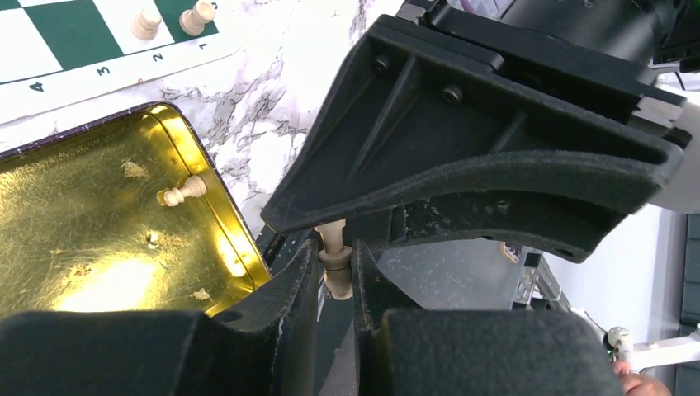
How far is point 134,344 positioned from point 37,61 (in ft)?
0.861

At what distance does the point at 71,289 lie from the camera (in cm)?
22.0

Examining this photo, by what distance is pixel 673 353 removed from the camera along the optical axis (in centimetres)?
75.6

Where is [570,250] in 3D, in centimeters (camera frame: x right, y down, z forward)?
(8.6, 1.9, 14.0)

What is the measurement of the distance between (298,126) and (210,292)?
0.167m

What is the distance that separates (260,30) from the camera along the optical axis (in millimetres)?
311

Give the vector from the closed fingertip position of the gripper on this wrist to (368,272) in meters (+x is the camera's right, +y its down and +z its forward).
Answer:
(0.012, 0.002, -0.045)

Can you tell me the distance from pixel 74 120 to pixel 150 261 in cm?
10.3

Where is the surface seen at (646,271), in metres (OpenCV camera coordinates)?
(1.547, 0.364, 1.865)

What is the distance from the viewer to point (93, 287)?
0.228 m

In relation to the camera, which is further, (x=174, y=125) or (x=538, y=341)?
(x=174, y=125)

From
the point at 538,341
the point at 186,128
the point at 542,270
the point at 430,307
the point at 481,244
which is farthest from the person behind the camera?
the point at 542,270

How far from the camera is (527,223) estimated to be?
0.144 m

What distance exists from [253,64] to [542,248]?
0.876 feet

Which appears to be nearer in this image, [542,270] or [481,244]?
[481,244]

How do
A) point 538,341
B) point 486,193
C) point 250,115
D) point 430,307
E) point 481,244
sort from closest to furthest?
point 538,341, point 486,193, point 250,115, point 430,307, point 481,244

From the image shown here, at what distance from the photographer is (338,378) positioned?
37.8 cm

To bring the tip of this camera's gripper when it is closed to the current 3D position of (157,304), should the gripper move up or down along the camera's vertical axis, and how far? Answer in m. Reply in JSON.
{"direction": "down", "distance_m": 0.055}

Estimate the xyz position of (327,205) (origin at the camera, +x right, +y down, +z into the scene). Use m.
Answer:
(-0.009, 0.001, 0.126)

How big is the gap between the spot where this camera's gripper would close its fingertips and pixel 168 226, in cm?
16.7

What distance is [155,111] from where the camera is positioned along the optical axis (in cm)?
22.3

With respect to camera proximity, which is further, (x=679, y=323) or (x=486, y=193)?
(x=679, y=323)

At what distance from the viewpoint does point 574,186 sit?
0.097 meters

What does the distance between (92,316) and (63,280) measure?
243 millimetres

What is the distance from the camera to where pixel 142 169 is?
9.66 inches

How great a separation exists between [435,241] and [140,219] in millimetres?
203

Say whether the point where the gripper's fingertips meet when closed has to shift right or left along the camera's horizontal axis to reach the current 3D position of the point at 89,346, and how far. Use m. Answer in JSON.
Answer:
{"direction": "left", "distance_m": 0.017}
